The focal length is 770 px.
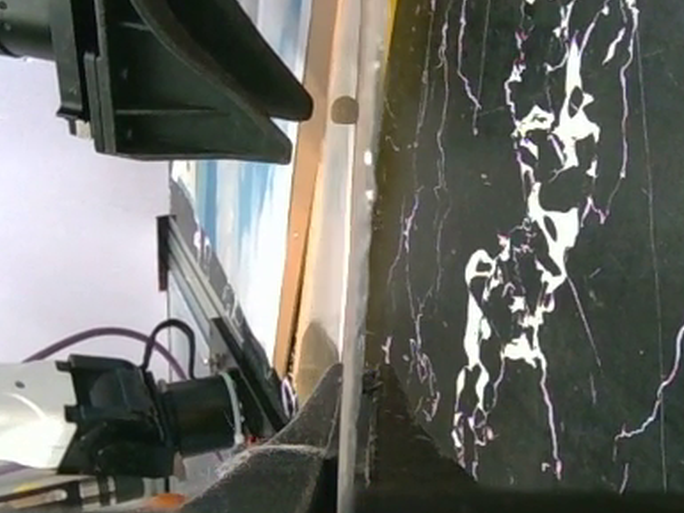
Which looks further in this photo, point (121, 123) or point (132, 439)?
point (132, 439)

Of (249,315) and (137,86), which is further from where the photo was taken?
(249,315)

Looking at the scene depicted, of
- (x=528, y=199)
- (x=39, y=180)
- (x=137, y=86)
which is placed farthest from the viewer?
(x=39, y=180)

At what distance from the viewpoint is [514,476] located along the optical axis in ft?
0.957

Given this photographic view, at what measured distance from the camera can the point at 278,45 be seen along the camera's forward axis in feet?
1.544

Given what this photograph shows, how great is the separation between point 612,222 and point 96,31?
0.228 meters

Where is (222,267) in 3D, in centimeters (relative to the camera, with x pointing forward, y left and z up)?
(64.7, 9.7, -0.9)

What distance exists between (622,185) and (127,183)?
0.692m

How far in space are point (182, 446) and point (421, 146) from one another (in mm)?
365

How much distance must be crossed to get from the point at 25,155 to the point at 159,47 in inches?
20.25

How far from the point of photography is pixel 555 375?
0.263 m

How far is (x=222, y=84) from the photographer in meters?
0.341

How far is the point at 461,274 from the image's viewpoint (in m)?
0.314

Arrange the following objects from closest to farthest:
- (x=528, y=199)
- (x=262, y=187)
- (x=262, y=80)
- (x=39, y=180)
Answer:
(x=528, y=199)
(x=262, y=80)
(x=262, y=187)
(x=39, y=180)

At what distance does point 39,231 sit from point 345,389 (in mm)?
773

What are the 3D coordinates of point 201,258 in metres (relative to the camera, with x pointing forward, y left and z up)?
(0.737, 0.130, -0.002)

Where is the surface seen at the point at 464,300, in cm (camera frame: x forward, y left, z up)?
(31.5, -5.1, -1.8)

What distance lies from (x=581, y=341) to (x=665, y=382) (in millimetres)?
36

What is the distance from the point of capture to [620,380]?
233 millimetres

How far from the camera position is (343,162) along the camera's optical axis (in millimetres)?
413

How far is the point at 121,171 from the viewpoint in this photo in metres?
0.832

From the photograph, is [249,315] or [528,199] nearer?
[528,199]

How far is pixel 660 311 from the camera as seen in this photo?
21.6 cm
